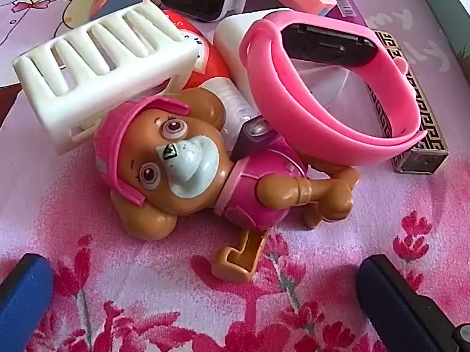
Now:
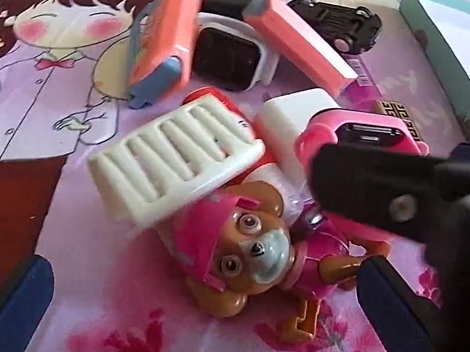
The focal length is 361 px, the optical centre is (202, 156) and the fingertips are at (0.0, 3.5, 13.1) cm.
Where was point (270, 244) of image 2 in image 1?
[189, 148]
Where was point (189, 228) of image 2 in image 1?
[105, 130]
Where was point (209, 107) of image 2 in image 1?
[142, 15]
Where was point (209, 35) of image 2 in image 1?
out of view
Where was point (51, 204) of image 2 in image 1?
[0, 128]
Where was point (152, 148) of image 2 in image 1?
[75, 48]
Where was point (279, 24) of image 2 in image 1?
out of view
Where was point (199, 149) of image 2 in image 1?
[121, 47]
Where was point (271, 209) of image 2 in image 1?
[205, 115]
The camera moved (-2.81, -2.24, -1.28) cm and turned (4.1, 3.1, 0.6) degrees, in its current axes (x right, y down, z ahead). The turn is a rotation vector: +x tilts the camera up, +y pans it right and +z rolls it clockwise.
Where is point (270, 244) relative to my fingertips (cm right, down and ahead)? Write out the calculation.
In image 1: (189, 148)
Lens distortion: small
Without the rotation = (189, 148) rotated by (-4.1, -3.1, -0.6) degrees = (169, 174)
Disparity in x = 169 − 270 = -101 px
Pixels from centre = 169 − 202 = -33 px
Depth = (focal length × move right − pixels from centre × move ahead) / disparity = (361 × (-2.81) − (-33) × (-1.28)) / (-101) = (-1014.41 − 42.24) / (-101) = -1056.65 / (-101) = 10.5 cm
Right of the camera = (x − centre x) × depth / focal length = (270 − 202) × 10.5 / 361 = 2.0 cm
Down from the camera = (y − centre y) × depth / focal length = (244 − 156) × 10.5 / 361 = 2.6 cm
From the fingertips = (right, down, depth) − fingertips = (2.0, 2.6, 10.5) − (0.0, 3.5, 13.1) = (2.0, -0.9, -2.6) cm
Between the fingers? maybe
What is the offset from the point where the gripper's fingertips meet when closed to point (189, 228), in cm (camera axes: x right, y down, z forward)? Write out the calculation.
In image 1: (105, 130)
Lens distortion: small
Without the rotation = (105, 130) rotated by (-4.1, -3.1, -0.6) degrees = (84, 157)
Disparity in x = 84 − 189 = -105 px
Pixels from centre = 84 − 202 = -118 px
Depth = (focal length × move right − pixels from centre × move ahead) / disparity = (361 × (-2.81) − (-118) × (-1.28)) / (-105) = (-1014.41 − 151.04) / (-105) = -1165.45 / (-105) = 11.1 cm
Right of the camera = (x − centre x) × depth / focal length = (189 − 202) × 11.1 / 361 = -0.4 cm
Down from the camera = (y − centre y) × depth / focal length = (228 − 156) × 11.1 / 361 = 2.2 cm
From the fingertips = (right, down, depth) − fingertips = (-0.4, 2.2, 11.1) − (0.0, 3.5, 13.1) = (-0.4, -1.3, -2.0) cm
Between the fingers? maybe
